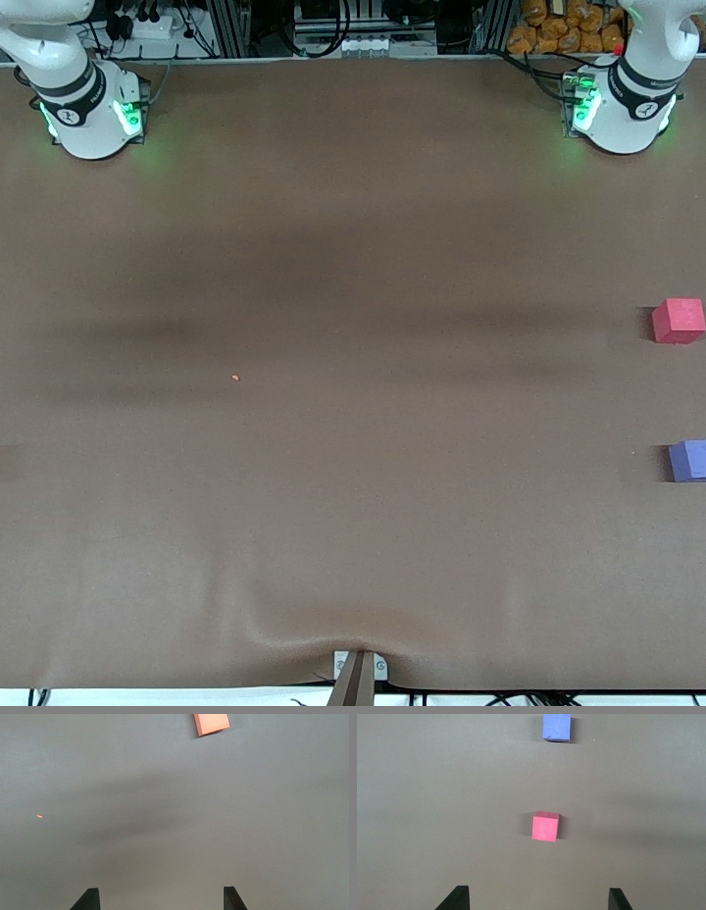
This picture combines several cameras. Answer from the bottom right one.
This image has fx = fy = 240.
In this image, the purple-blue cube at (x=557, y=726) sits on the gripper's right.
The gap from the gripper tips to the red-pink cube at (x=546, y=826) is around 41.5 cm.
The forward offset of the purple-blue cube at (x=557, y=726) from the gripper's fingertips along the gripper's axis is 38.7 cm.
